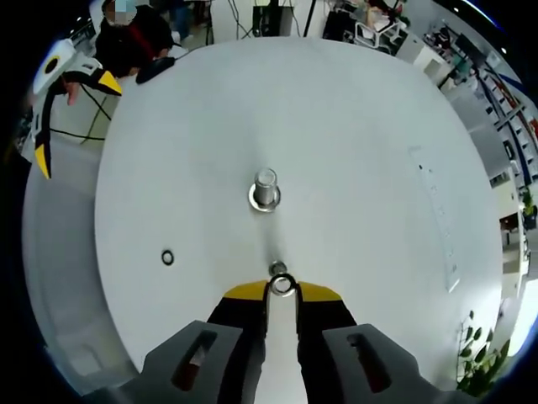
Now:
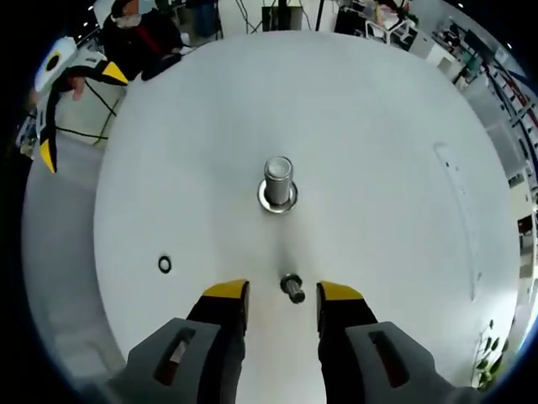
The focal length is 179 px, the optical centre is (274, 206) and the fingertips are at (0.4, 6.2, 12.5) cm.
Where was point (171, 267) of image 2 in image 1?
[174, 260]
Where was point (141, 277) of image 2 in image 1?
[144, 270]
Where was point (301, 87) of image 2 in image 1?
[287, 95]
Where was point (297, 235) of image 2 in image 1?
[282, 231]
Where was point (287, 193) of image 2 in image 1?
[272, 195]
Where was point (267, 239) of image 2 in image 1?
[256, 234]
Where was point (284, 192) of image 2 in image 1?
[270, 194]
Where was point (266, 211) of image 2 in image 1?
[255, 210]
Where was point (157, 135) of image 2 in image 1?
[154, 139]
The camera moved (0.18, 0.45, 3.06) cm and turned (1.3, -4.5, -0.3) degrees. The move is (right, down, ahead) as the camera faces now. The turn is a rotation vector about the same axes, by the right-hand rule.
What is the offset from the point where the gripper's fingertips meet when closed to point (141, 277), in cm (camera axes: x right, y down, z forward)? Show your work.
In image 1: (144, 270)
Lens distortion: too large to triangulate
Depth by eye ≈ 15.1 cm
Right of the camera ≈ -15.2 cm
Down from the camera ≈ 8.2 cm
From the fingertips = (right, down, depth) - fingertips = (-15.2, 8.2, 15.1) - (0.4, 6.2, 12.5) = (-15.6, 2.0, 2.6) cm
If I closed now, would that point be between the fingertips? no
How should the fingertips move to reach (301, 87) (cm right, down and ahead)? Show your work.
In image 1: (287, 95)
Lens distortion: too large to triangulate
Depth by eye ≈ 22.5 cm
Right of the camera ≈ 4.0 cm
Down from the camera ≈ -18.0 cm
From the fingertips = (right, down, depth) - fingertips = (4.0, -18.0, 22.5) - (0.4, 6.2, 12.5) = (3.6, -24.2, 10.0) cm
If I closed now, would that point be between the fingertips? no
